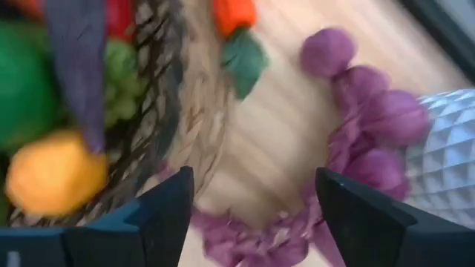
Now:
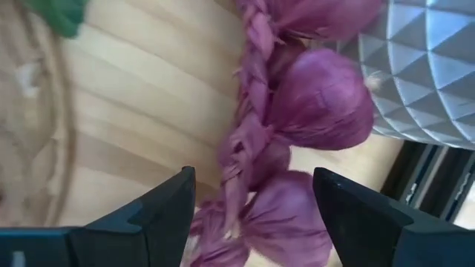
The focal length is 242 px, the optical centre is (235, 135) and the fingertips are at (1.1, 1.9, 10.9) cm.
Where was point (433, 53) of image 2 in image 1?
[448, 169]
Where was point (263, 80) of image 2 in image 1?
[349, 155]
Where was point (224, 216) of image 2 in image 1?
[306, 223]
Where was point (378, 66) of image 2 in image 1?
[417, 165]
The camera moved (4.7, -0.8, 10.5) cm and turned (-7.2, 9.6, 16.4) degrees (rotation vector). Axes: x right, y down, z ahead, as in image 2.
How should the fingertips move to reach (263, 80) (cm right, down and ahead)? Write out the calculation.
In image 1: (349, 155)
Lens distortion: small
Corrected for the turn = (349, 155) rotated by (7.2, -9.6, -16.4) degrees = (300, 99)
Disparity in x = 300 - 263 = 37 px
Pixels from centre = 300 - 235 = 65 px
Depth = (focal length · move right - pixels from centre · move ahead) / disparity = (242 · 4.7 - 65 · 10.5) / 37 = (1137.4 - 682.5) / 37 = 454.9 / 37 = 12.3 cm
Right of the camera = (x - centre x) · depth / focal length = (263 - 235) · 12.3 / 242 = 1.4 cm
Down from the camera = (y - centre y) · depth / focal length = (80 - 135) · 12.3 / 242 = -2.8 cm
From the fingertips = (right, down, depth) - fingertips = (1.4, -2.8, 12.3) - (1.1, 1.9, 10.9) = (0.3, -4.7, 1.4) cm
Between the fingers? no
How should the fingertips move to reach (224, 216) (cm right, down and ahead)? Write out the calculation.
In image 1: (306, 223)
Lens distortion: small
Corrected for the turn = (306, 223) rotated by (7.2, -9.6, -16.4) degrees = (279, 171)
Disparity in x = 279 - 224 = 55 px
Pixels from centre = 279 - 235 = 44 px
Depth = (focal length · move right - pixels from centre · move ahead) / disparity = (242 · 4.7 - 44 · 10.5) / 55 = (1137.4 - 462) / 55 = 675.4 / 55 = 12.3 cm
Right of the camera = (x - centre x) · depth / focal length = (224 - 235) · 12.3 / 242 = -0.6 cm
Down from the camera = (y - centre y) · depth / focal length = (216 - 135) · 12.3 / 242 = 4.1 cm
From the fingertips = (right, down, depth) - fingertips = (-0.6, 4.1, 12.3) - (1.1, 1.9, 10.9) = (-1.7, 2.2, 1.4) cm
Between the fingers? no
